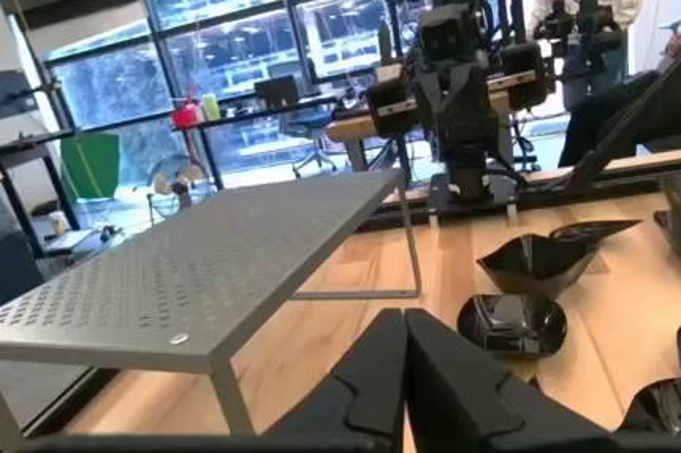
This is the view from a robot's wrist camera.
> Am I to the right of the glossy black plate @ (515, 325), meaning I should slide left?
no
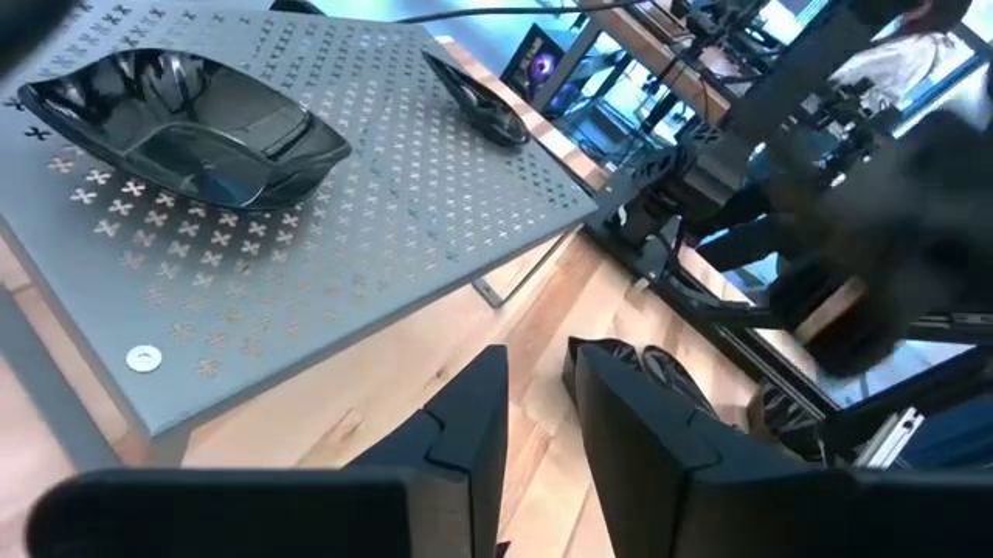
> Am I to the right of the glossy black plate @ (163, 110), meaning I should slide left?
yes
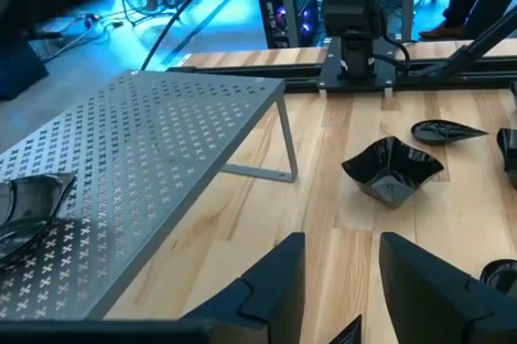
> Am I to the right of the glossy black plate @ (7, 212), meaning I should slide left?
yes
